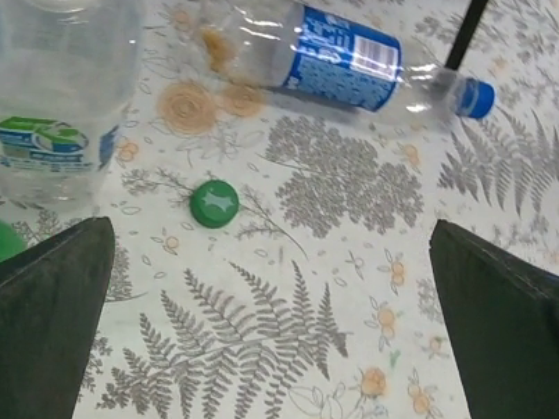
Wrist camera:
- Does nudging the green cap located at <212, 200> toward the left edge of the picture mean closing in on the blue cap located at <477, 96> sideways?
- No
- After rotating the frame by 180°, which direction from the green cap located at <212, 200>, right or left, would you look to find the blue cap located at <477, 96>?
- Left
